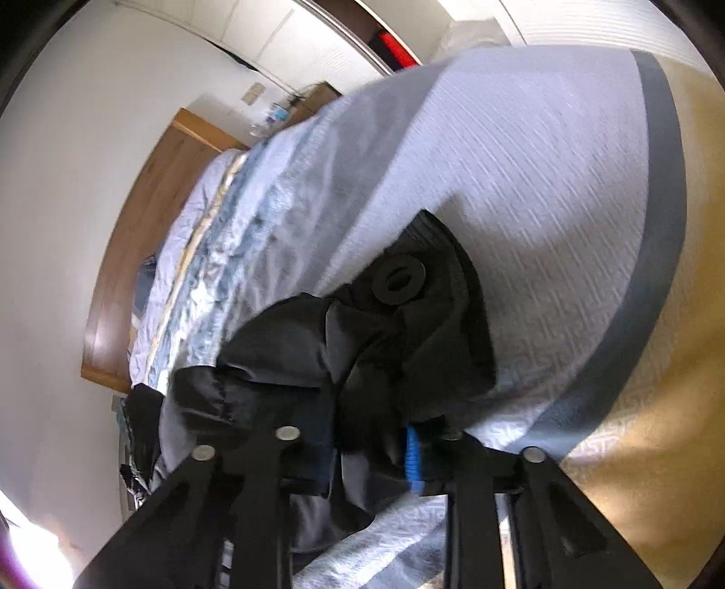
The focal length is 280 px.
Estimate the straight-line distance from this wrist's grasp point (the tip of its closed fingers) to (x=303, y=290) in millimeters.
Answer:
122

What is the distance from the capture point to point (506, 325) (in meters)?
0.113

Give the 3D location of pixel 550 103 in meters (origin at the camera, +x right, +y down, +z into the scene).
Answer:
(0.120, -0.136, 0.118)

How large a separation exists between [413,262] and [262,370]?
3.56 inches

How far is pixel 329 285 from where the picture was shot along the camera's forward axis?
0.203 metres

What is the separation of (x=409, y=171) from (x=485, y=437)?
178mm

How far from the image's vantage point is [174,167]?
1112 mm

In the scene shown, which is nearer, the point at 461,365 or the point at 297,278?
the point at 461,365

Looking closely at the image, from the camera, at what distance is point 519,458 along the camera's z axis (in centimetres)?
6.8

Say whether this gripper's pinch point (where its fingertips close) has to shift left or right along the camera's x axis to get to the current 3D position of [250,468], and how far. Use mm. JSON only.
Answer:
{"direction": "left", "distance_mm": 33}

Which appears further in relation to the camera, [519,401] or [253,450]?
[519,401]

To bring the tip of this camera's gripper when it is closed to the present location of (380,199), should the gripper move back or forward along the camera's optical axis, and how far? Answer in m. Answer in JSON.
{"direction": "forward", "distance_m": 0.070}

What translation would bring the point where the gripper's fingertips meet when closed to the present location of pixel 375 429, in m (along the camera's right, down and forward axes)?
(0.001, 0.007, -0.035)

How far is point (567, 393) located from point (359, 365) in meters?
0.086

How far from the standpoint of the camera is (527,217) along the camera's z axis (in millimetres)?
119

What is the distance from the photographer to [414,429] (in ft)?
0.289

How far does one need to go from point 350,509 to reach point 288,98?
74.08 inches

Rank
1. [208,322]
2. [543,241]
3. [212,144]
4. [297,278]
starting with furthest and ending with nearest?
[212,144], [208,322], [297,278], [543,241]

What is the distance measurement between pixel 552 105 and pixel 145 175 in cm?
172.9

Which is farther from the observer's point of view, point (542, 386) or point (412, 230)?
point (412, 230)

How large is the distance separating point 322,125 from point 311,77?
1289mm

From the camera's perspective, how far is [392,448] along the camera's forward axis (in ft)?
0.300

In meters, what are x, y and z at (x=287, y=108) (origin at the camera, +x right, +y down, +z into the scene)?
(-0.464, -1.140, 1.248)

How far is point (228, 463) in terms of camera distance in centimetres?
6.3

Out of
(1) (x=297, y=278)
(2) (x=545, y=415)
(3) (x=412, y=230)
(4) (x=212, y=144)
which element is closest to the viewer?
(2) (x=545, y=415)

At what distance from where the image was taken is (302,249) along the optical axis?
0.827 feet

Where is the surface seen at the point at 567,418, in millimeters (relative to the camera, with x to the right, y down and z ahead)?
(78, 43, 84)
